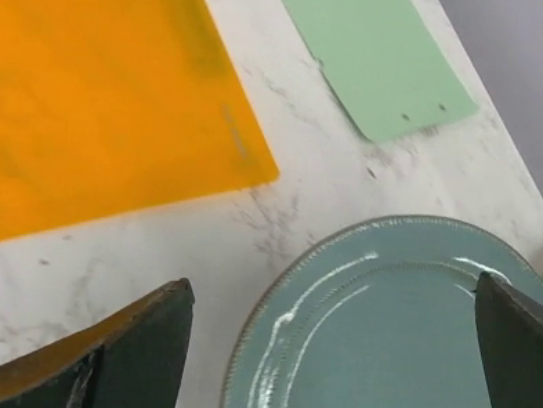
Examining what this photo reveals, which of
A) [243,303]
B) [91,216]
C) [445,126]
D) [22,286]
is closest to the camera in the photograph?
[22,286]

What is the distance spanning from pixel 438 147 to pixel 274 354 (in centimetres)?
41.0

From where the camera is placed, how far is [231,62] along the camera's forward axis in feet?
1.614

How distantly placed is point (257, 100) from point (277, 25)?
0.103 metres

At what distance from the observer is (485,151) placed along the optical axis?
2.149 feet

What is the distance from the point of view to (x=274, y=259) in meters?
0.445

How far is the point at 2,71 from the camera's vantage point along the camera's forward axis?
15.80 inches

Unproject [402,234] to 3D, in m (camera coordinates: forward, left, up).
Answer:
(0.303, -0.075, -0.017)

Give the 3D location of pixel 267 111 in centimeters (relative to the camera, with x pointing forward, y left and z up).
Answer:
(50.7, 0.3, 8.5)

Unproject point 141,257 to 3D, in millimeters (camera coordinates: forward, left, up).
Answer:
(395, 91, -38)

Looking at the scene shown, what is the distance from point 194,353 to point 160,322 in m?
0.271

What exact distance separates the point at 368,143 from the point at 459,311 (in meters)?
0.273

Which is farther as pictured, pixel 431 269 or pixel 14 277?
pixel 14 277

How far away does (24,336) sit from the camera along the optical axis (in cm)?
34.1

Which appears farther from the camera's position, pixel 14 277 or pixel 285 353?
pixel 14 277

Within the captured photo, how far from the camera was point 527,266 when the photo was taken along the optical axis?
12.15 inches

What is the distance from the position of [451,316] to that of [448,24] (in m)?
0.543

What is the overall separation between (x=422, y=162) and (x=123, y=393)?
52.6cm

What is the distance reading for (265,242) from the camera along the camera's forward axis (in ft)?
1.470

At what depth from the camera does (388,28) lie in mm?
654

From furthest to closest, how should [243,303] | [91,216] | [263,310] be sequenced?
[243,303], [91,216], [263,310]

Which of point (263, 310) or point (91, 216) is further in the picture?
point (91, 216)

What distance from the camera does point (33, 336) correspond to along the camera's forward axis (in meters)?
0.343
